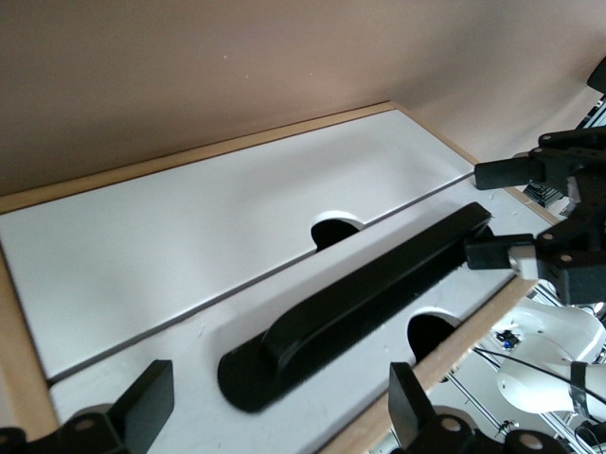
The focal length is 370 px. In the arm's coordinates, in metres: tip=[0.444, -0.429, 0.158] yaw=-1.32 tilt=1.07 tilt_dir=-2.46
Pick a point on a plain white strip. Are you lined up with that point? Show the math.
Plain white strip: pixel (189, 227)
Where the gripper would land if it went straight down: (276, 361)
Gap right in the picture ≈ 0.005 m (as if seen from straight overhead; perspective puts the point's pixel left of the landing spot)
Gap up in the picture ≈ -0.015 m (as if seen from straight overhead; perspective puts the point's pixel above the landing spot)
Picture right, in the arm's axes = (cos(yaw), sin(yaw)) = (cos(-1.32), sin(-1.32)) = (0.248, -0.969)
Picture up, in the arm's axes = (-sin(yaw), cos(yaw)) = (0.969, 0.248)
Move = gap right × picture right + gap up × picture up = 0.005 × (0.248, -0.969) + (-0.015) × (0.969, 0.248) = (-0.013, -0.009) m
Target = tip + move = (0.444, -0.429) + (-0.013, -0.009) = (0.431, -0.438) m
Distance to move = √((-0.013)² + (-0.009)²) = 0.016 m
Lined up (within 0.02 m)? 0.016 < 0.02, so yes
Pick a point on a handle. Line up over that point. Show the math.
Handle: pixel (359, 303)
Where the gripper would land if it went straight down: (276, 361)
Gap right in the picture ≈ 0.051 m
Gap up in the picture ≈ -0.008 m (as if seen from straight overhead; perspective puts the point's pixel above the landing spot)
Picture right, in the arm's axes = (cos(yaw), sin(yaw)) = (cos(-1.32), sin(-1.32)) = (0.248, -0.969)
Picture up, in the arm's axes = (-sin(yaw), cos(yaw)) = (0.969, 0.248)
Move = gap right × picture right + gap up × picture up = 0.051 × (0.248, -0.969) + (-0.008) × (0.969, 0.248) = (0.005, -0.051) m
Target = tip + move = (0.444, -0.429) + (0.005, -0.051) = (0.449, -0.480) m
Distance to move = √(0.005² + (-0.051)²) = 0.051 m
Lined up already (within 0.02 m)? 0.051 ≥ 0.02, so no
